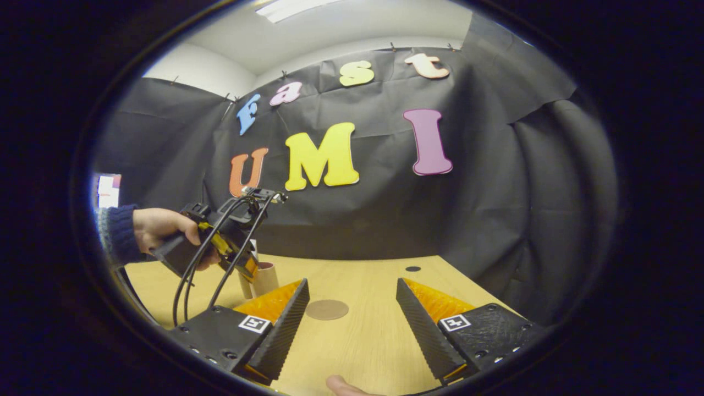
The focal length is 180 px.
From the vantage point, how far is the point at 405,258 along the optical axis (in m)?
0.662

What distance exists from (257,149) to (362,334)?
1098 mm

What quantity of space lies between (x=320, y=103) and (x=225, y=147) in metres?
0.851

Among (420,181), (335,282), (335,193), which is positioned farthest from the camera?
(335,193)

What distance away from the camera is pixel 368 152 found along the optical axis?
2.229ft

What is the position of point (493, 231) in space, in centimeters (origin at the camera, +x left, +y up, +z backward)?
(-53.2, -12.0, -51.5)

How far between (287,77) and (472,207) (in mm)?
1493

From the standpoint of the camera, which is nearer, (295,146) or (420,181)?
(420,181)

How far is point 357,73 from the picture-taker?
29.62 inches

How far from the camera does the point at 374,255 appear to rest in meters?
0.682

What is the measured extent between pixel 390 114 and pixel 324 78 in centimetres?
56.6

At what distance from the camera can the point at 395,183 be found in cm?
63.4

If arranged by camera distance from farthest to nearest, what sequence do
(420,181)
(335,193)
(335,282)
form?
(335,193) > (420,181) > (335,282)

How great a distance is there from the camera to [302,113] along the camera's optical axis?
2.687ft

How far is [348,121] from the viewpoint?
733mm

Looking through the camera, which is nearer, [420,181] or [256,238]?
[420,181]

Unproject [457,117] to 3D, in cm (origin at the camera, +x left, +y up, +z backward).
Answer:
(-42.5, 40.5, -56.1)

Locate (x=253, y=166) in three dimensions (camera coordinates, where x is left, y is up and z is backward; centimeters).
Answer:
(59.0, 24.7, -88.8)

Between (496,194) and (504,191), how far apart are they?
4.4 cm

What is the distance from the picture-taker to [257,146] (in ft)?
2.975

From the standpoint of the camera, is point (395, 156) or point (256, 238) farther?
point (256, 238)

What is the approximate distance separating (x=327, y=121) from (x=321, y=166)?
0.905 feet

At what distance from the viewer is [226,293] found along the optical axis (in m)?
0.318
